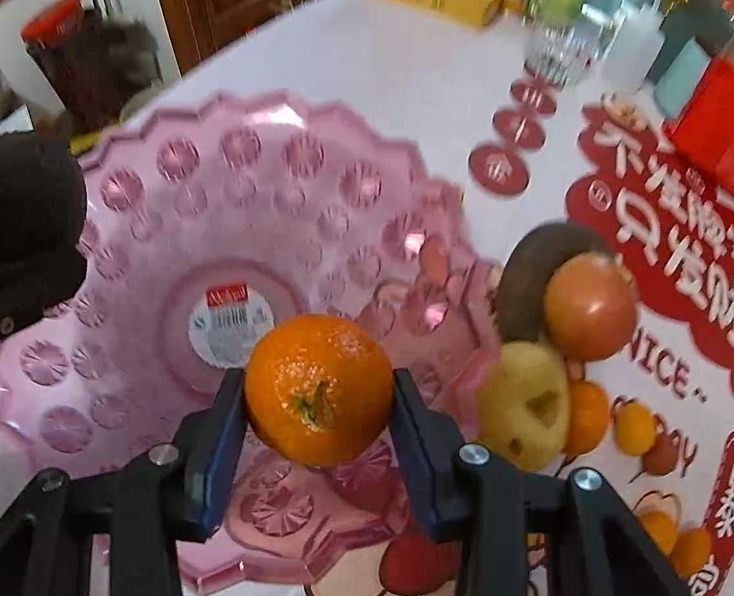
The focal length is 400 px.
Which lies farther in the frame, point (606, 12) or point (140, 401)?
point (606, 12)

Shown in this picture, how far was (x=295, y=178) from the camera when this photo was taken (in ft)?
0.800

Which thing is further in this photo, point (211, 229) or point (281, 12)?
point (281, 12)

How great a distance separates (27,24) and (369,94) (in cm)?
116.0

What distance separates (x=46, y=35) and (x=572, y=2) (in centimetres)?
120.3

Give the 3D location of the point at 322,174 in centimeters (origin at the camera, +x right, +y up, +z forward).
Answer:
(-2.7, 7.7, 24.0)

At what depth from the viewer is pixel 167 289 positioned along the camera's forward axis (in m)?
0.237

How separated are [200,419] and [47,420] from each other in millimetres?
149

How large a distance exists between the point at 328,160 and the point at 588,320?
0.612ft

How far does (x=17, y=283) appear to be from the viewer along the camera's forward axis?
7.8 centimetres

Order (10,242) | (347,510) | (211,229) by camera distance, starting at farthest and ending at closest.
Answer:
(211,229) > (347,510) > (10,242)

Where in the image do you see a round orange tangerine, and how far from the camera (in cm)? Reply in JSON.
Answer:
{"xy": [319, 390], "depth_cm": 9.6}

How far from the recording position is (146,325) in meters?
0.225

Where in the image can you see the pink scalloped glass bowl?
(251,192)

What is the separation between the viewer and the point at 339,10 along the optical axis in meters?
0.403

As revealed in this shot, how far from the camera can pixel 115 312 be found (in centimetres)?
21.4

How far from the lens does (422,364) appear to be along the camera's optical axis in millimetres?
192

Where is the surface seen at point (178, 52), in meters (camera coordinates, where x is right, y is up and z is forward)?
(-0.575, 0.775, 0.971)

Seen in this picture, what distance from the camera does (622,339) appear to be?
20.9 centimetres
